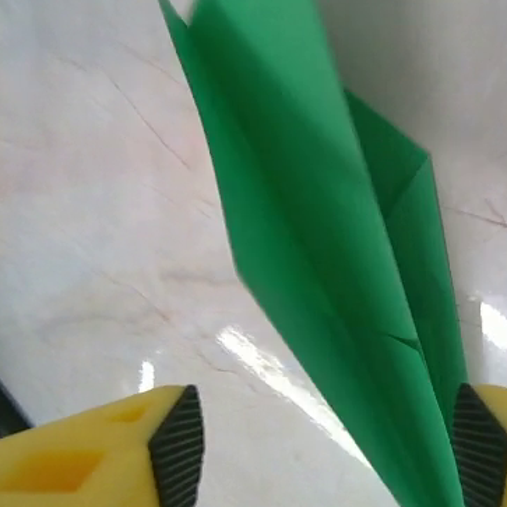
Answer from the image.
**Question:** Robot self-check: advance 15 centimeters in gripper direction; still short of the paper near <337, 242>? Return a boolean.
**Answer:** False

